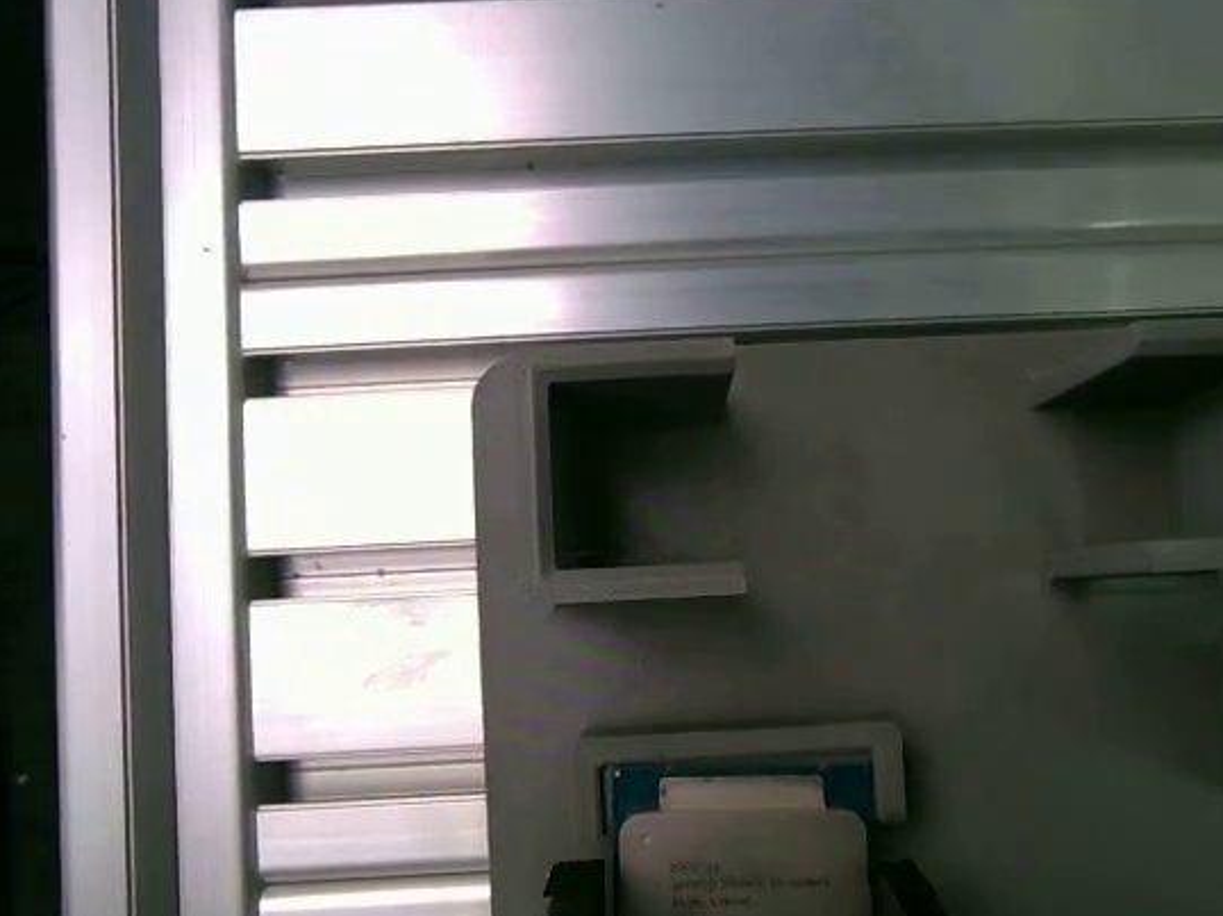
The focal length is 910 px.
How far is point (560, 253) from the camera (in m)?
0.181
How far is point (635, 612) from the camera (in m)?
0.171
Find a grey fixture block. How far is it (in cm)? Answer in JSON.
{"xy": [1212, 435], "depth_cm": 16.1}
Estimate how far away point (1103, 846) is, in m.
0.170
